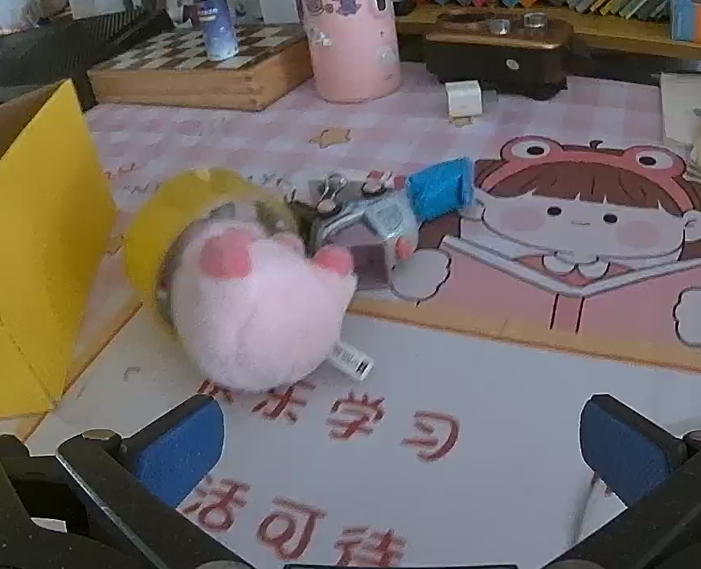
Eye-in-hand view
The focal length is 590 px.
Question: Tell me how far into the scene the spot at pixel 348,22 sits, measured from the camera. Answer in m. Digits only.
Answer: 0.50

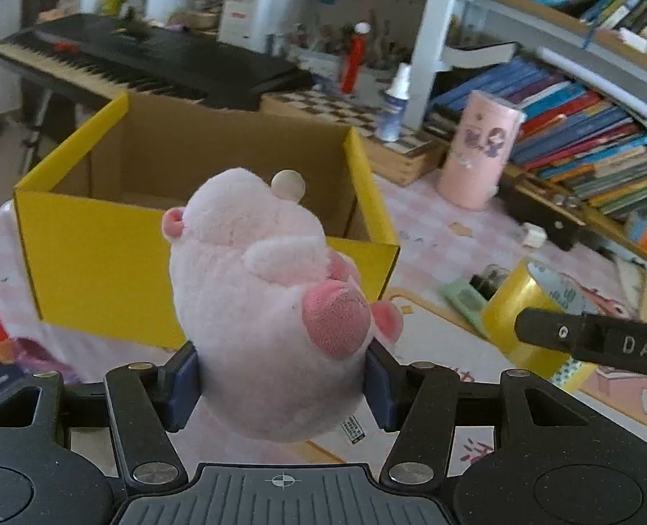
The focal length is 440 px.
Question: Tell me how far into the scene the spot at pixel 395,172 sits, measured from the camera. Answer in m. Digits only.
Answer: 0.62

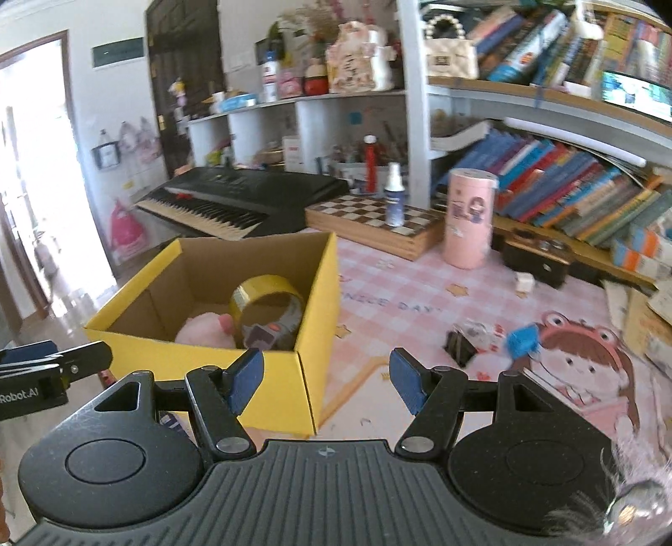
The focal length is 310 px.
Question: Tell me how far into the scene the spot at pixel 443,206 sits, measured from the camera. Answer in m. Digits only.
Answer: 0.64

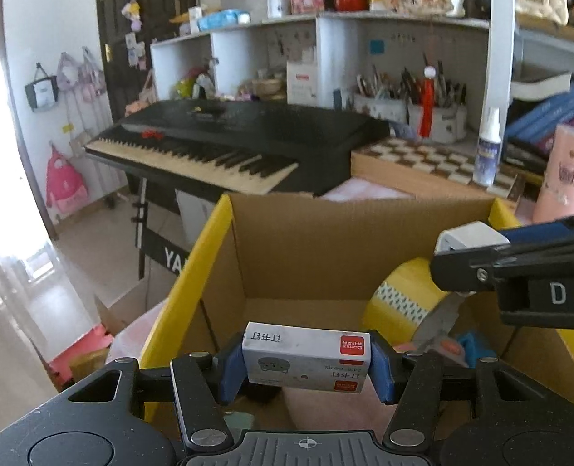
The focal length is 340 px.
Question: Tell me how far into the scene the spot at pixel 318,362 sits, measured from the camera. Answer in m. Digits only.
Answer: 0.12

